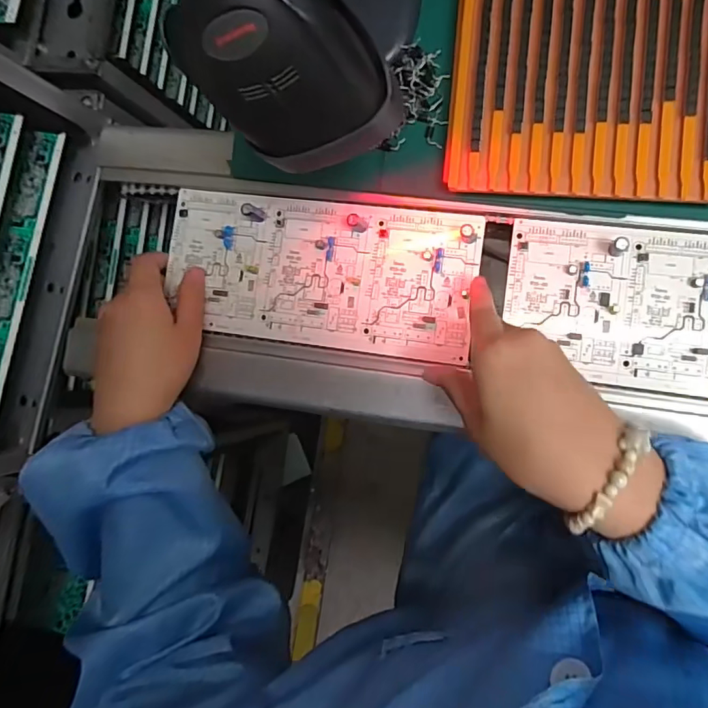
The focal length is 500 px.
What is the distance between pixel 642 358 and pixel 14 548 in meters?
0.562

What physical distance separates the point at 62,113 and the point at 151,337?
0.723 feet

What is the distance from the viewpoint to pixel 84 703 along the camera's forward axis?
0.376 meters

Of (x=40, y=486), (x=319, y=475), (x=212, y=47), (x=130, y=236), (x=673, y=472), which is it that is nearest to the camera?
(x=212, y=47)

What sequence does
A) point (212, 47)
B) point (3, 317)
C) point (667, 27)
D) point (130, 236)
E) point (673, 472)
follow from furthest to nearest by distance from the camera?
point (130, 236), point (3, 317), point (667, 27), point (673, 472), point (212, 47)

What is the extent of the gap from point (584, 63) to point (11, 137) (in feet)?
1.412

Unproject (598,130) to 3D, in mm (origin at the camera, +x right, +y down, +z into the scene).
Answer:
(162, -148, 294)

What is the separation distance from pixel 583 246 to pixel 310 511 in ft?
3.300

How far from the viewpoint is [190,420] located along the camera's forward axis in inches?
14.96

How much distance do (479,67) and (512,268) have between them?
0.140 m

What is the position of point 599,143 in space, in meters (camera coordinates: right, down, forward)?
(0.162, -0.139, 0.294)

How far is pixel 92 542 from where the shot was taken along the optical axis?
1.276 ft

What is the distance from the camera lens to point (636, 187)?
0.948 ft

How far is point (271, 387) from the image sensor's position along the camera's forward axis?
40.1cm

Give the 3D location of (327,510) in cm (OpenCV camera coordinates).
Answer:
(-4.3, 34.8, 118.8)

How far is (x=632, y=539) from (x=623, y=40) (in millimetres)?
304

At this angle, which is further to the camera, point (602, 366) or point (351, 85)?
point (602, 366)

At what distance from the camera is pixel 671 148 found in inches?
11.05

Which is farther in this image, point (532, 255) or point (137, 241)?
point (137, 241)

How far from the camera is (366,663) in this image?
0.301 metres

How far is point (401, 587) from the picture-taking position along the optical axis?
1.698 feet

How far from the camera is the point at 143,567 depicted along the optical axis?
379 millimetres

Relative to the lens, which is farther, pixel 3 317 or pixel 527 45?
pixel 3 317
